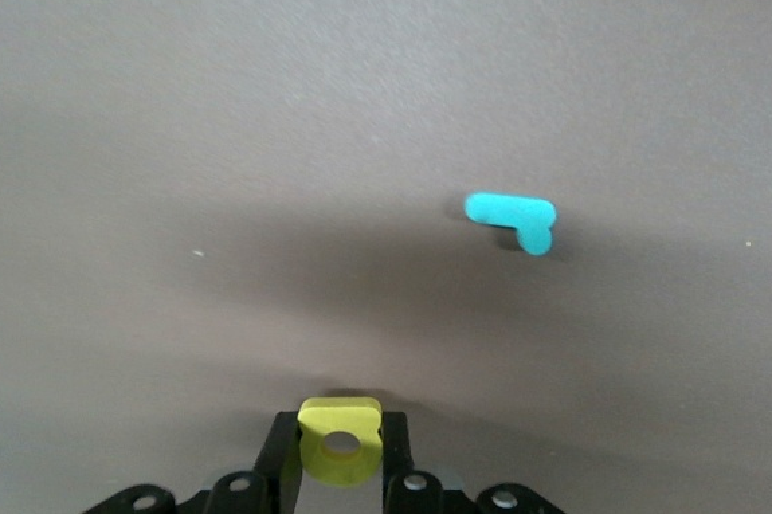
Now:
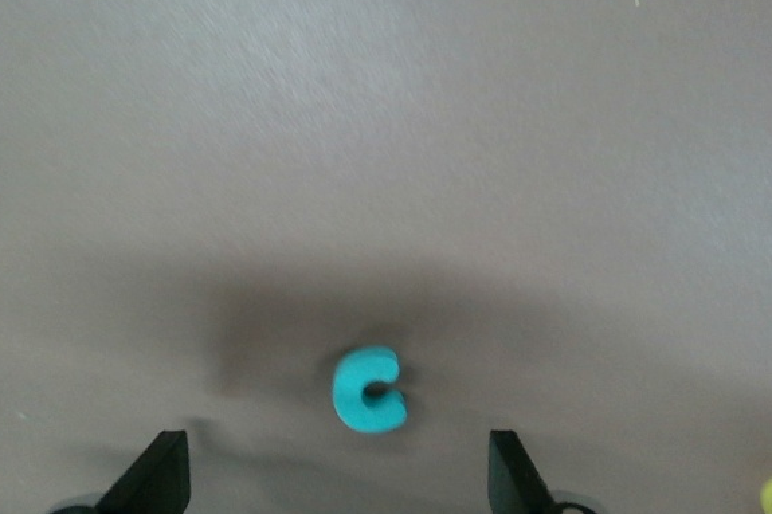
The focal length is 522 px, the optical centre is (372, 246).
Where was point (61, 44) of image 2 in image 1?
[209, 340]
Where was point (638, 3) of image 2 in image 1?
[747, 245]
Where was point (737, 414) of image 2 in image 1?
out of view
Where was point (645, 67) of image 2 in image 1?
[759, 305]
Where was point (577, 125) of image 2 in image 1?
[688, 365]
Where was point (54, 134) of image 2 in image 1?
[211, 409]
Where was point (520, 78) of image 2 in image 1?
[624, 328]
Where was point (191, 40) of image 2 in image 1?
[315, 327]
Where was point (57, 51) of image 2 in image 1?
[207, 345]
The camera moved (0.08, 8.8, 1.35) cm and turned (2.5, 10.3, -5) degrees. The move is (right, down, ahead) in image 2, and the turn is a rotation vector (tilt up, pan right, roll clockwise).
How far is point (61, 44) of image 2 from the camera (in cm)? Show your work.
Match in image 1: (209, 340)
Lens distortion: small
Corrected for the turn = (209, 340) rotated by (-2.5, -10.3, 5) degrees = (87, 352)
Disparity in y = 352 - 44 = 308 px
Pixels from centre = 352 - 246 = 106 px
Depth = (focal length · move down - pixels from centre · move ahead) / disparity = (522 · 8.8 - 106 · 1.35) / 308 = (4593.6 - 143.1) / 308 = 4450.5 / 308 = 14.4 cm
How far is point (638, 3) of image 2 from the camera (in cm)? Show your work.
Match in image 1: (747, 245)
Lens distortion: small
Corrected for the turn = (747, 245) rotated by (-2.5, -10.3, 5) degrees = (618, 292)
Disparity in y = 292 - 3 = 289 px
Pixels from centre = 292 - 246 = 46 px
Depth = (focal length · move down - pixels from centre · move ahead) / disparity = (522 · 8.8 - 46 · 1.35) / 289 = (4593.6 - 62.1) / 289 = 4531.5 / 289 = 15.7 cm
